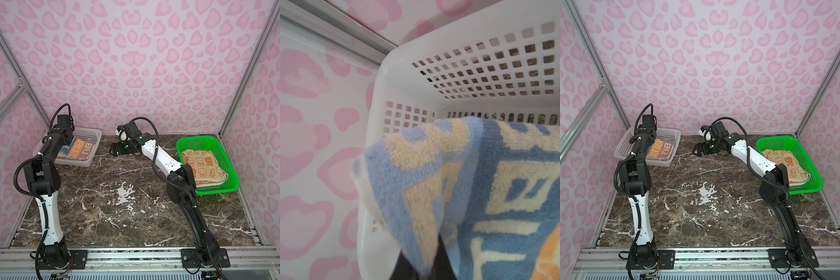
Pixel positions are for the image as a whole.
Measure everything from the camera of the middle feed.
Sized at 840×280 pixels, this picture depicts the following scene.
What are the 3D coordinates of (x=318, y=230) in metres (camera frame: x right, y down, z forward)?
(-0.131, 0.109, 0.206)

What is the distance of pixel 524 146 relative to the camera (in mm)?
81

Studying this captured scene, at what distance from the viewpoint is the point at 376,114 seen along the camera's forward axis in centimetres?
19.7

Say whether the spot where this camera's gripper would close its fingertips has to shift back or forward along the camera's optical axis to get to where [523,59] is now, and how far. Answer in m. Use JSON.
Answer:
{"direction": "forward", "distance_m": 0.027}

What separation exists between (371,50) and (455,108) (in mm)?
144

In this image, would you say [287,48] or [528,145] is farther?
[287,48]

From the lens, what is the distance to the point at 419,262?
62 mm

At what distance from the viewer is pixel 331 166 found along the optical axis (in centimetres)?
21.6

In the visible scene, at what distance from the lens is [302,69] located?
191 mm

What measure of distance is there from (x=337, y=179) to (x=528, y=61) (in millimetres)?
251

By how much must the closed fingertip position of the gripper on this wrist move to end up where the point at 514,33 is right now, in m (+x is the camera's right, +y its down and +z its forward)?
(0.064, -0.119, 0.012)

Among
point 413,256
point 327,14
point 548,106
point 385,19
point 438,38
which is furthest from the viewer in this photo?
point 385,19

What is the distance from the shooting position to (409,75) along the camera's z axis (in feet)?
0.624

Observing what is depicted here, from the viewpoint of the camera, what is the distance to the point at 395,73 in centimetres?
18.7

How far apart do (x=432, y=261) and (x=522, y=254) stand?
8.0 cm

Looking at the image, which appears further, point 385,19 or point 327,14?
point 385,19

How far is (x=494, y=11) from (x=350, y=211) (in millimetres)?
269

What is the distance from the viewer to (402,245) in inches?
2.47

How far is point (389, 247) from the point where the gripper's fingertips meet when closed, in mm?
154

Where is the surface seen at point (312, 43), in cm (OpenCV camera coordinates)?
(-13.3, -11.1, 19.5)

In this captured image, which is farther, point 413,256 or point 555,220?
point 555,220

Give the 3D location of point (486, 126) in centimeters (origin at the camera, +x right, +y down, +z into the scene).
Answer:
(3.6, -0.7, 8.3)

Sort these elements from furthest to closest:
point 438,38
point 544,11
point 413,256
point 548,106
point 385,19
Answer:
1. point 385,19
2. point 548,106
3. point 438,38
4. point 544,11
5. point 413,256

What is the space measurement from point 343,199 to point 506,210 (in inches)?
8.43

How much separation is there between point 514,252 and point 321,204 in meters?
0.218

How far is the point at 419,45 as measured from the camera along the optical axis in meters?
0.151

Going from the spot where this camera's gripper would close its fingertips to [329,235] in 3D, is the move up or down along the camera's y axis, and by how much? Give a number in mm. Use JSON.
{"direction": "down", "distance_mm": 70}
